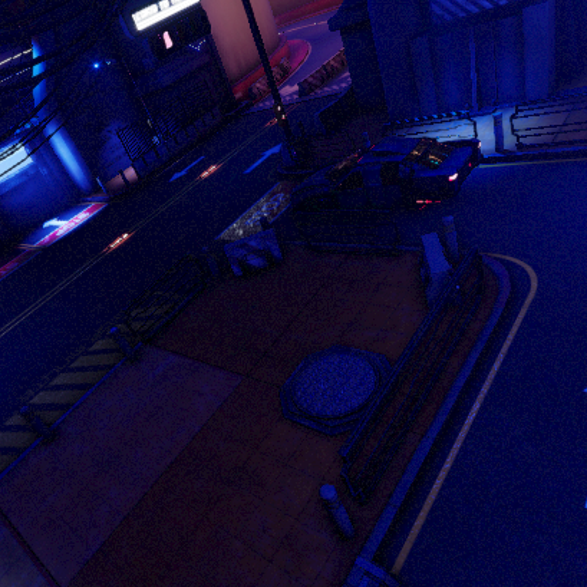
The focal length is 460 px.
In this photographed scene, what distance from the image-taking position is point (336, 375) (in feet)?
28.9

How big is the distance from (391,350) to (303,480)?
307 centimetres

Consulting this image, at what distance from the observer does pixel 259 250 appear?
1301 cm

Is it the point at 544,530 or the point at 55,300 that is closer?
the point at 544,530

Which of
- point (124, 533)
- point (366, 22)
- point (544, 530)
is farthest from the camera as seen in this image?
point (366, 22)

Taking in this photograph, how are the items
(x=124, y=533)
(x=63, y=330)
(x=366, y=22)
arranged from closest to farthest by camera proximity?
(x=124, y=533) < (x=63, y=330) < (x=366, y=22)

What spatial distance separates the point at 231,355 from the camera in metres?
10.4

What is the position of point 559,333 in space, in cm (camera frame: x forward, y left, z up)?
(855, -443, -72)

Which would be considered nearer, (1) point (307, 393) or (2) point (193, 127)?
(1) point (307, 393)

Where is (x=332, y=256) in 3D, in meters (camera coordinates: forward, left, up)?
(12.54, -0.93, 0.96)

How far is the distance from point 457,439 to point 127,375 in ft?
24.9

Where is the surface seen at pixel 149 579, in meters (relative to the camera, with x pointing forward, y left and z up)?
(6.59, 2.21, -4.38)

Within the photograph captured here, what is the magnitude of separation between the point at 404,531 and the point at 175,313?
8.21m

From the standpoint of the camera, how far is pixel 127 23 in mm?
12654

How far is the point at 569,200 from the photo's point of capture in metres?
11.6

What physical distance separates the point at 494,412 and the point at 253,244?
24.7ft

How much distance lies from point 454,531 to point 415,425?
1.66 m

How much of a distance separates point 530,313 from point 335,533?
5.43m

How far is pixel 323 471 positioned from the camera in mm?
7330

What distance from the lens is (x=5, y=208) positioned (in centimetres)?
2613

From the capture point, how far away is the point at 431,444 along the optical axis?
285 inches

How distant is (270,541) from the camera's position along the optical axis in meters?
6.60

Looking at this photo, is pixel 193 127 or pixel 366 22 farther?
pixel 193 127
